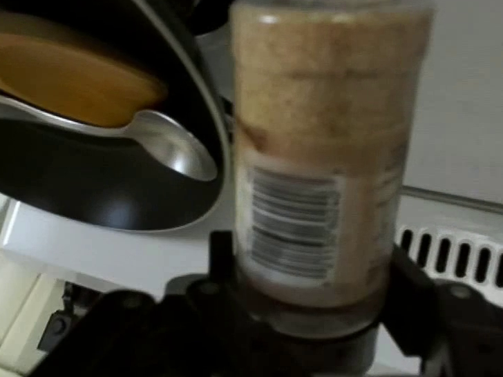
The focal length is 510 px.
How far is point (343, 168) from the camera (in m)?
0.114
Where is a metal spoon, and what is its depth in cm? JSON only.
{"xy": [155, 130], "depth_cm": 26.3}
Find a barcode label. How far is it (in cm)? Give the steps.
Location: (289, 225)
Edges: (241, 223), (338, 232)
Apparent span = sqrt((338 - 241)^2 + (232 - 223)^2) = 97 px
Physical span: about 2.5 cm
Distance from the camera = focal length * physical span / apparent span = 510 * 2.5 / 97 = 13.1 cm
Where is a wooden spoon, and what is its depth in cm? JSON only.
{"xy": [44, 63], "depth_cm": 23.1}
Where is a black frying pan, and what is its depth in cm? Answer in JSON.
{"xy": [90, 179], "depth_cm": 34.2}
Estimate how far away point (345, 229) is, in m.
0.121
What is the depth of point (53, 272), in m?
0.401
